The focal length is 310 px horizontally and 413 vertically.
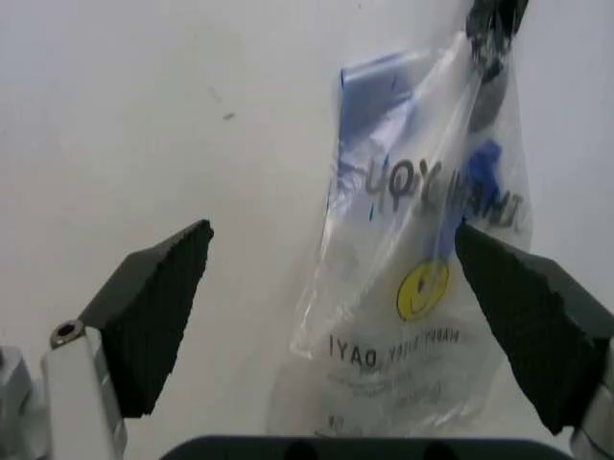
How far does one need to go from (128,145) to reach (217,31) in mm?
120

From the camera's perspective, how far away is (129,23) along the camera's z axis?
272 millimetres

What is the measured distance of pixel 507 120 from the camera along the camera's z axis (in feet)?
1.094

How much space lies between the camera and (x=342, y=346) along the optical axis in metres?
0.301

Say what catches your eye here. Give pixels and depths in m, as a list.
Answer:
- bag [422, 279]: 0.312 m

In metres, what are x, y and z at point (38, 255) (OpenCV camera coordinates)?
(-0.277, 0.019, 0.322)

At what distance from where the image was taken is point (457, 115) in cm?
29.9

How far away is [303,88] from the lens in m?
0.308

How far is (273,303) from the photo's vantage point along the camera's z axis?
374 millimetres

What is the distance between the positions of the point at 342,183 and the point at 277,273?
109 millimetres

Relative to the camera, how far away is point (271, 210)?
1.116 ft

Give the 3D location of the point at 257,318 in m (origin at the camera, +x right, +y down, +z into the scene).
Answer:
(-0.057, 0.079, 0.377)

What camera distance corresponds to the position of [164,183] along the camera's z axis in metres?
0.317

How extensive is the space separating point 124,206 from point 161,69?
11.2 cm

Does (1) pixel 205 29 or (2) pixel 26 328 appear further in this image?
(2) pixel 26 328

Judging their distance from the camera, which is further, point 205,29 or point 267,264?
point 267,264

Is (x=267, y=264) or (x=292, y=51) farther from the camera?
(x=267, y=264)

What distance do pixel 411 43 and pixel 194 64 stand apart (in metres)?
0.211
